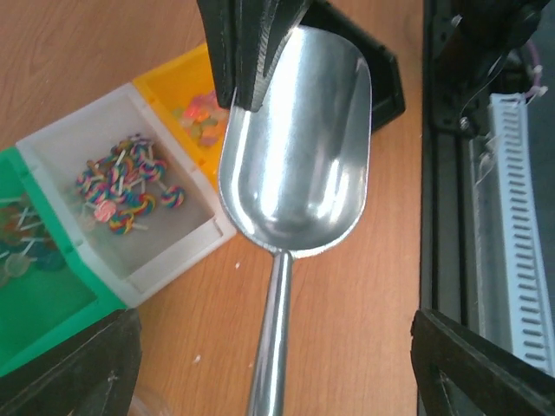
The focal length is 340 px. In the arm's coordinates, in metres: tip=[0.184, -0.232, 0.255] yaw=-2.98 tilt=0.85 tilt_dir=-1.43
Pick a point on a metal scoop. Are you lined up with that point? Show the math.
Metal scoop: at (293, 165)
Going straight down, the gripper lands at: (276, 333)
Gap right in the picture ≈ 0.008 m
Gap up in the picture ≈ 0.075 m
Picture right, in the arm's axes = (cos(yaw), sin(yaw)) = (cos(-2.98), sin(-2.98)) = (-0.987, -0.161)
Picture up, in the arm's axes = (-sin(yaw), cos(yaw)) = (0.161, -0.987)
Move = gap right * picture right + gap up * picture up = 0.008 * (-0.987, -0.161) + 0.075 * (0.161, -0.987) = (0.004, -0.075) m
Target = tip + move = (0.184, -0.232) + (0.004, -0.075) = (0.188, -0.307) m
Length of the move = sqrt(0.004^2 + (-0.075)^2) = 0.075 m
Lined up (within 0.02 m)? 0.075 >= 0.02, so no
